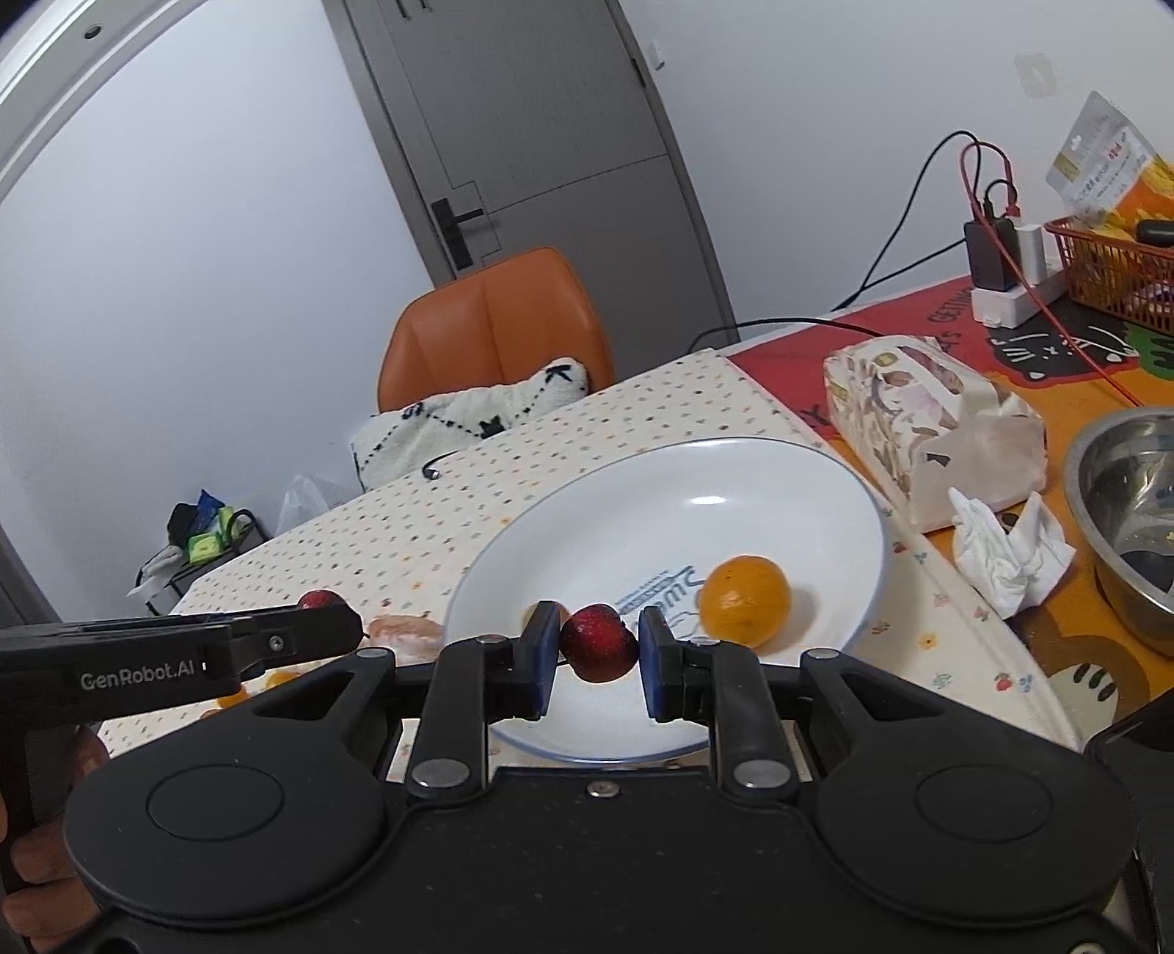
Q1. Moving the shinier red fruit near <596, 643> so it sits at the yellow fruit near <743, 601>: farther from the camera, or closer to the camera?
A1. farther

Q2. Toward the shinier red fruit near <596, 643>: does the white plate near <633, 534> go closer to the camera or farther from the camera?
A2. closer

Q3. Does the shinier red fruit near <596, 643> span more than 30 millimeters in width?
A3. No

